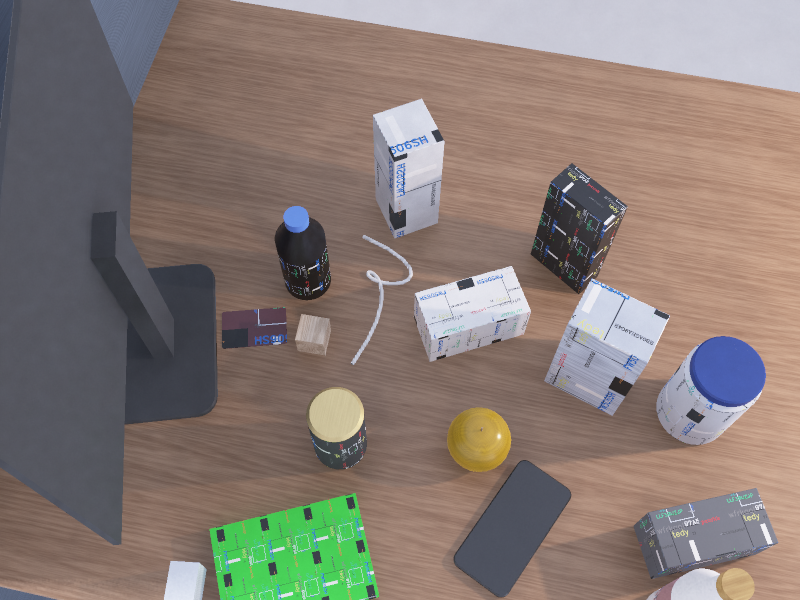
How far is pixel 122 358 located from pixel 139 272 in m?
0.099

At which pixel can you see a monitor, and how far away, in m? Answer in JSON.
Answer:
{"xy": [84, 276], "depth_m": 0.893}

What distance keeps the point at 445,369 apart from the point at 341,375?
13.6cm

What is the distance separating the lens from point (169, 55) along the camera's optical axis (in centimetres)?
139.6

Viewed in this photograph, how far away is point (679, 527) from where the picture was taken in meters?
1.001

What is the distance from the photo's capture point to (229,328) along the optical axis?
118.7cm

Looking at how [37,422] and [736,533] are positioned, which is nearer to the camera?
[37,422]

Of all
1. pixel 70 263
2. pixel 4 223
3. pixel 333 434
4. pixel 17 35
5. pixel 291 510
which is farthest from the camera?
pixel 291 510

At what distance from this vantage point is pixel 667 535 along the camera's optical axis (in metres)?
0.997

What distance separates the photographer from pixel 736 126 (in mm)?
1339

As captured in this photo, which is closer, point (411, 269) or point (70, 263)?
point (70, 263)

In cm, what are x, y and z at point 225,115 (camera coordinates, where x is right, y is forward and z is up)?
(-26.4, 134.4, 27.9)

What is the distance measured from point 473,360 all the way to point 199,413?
0.359 m

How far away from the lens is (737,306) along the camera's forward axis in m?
1.205

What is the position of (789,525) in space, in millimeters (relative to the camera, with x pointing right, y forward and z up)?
(471, 1075, -273)

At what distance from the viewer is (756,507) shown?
101.1 centimetres

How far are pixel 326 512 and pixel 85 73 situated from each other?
56.9 cm

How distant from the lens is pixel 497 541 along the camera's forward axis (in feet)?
3.467
